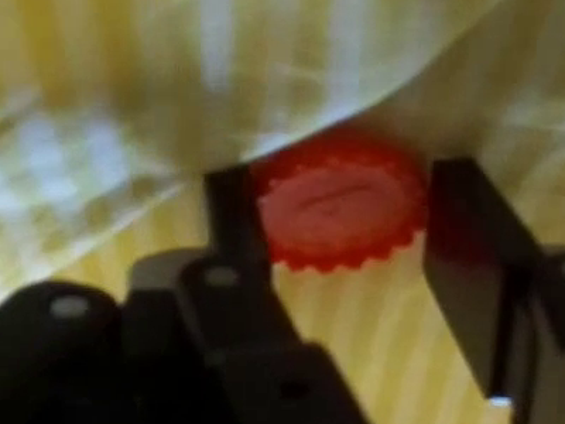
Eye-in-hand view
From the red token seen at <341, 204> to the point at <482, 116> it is 2.5 cm.
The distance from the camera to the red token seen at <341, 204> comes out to 16.3 cm.
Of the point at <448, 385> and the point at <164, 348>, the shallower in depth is the point at <164, 348>.
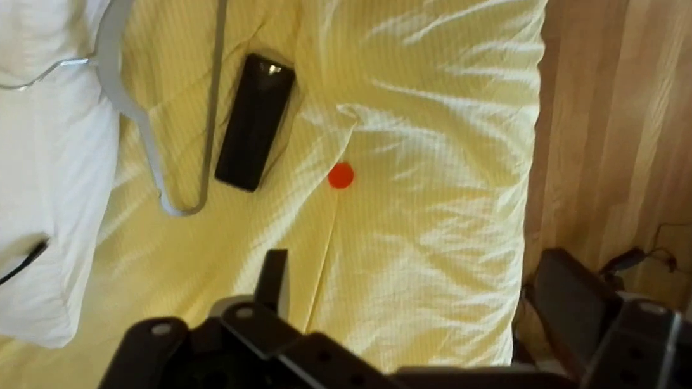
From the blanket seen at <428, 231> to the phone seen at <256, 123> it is 26.3 cm.
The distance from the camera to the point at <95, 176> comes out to 47.4 cm.
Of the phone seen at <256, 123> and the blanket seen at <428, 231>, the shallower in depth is the phone.
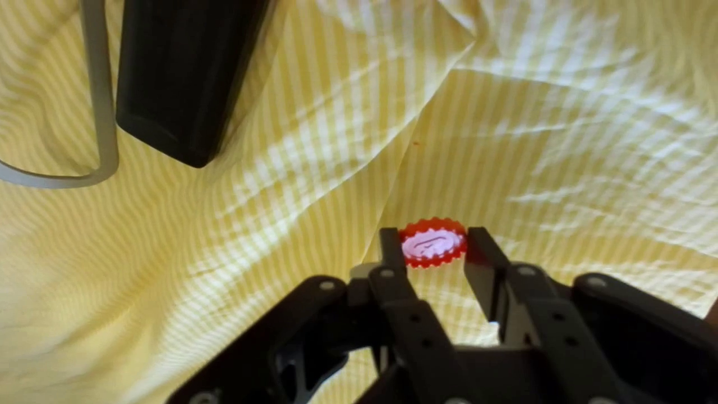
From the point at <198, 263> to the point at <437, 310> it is 15.7 cm.
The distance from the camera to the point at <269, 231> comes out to 23.5 cm.
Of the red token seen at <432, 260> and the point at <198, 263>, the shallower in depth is the red token seen at <432, 260>.
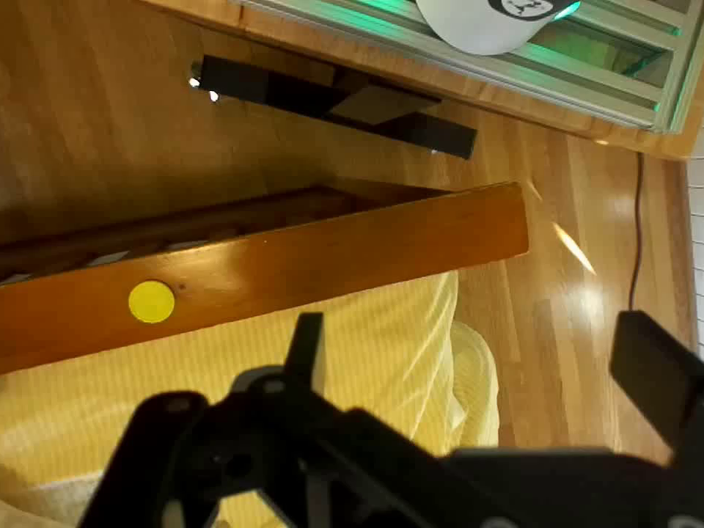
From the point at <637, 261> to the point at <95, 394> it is 115.3 cm.
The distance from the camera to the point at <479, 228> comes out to 45.2 cm.
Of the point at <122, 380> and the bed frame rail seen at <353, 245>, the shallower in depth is the bed frame rail seen at <353, 245>.
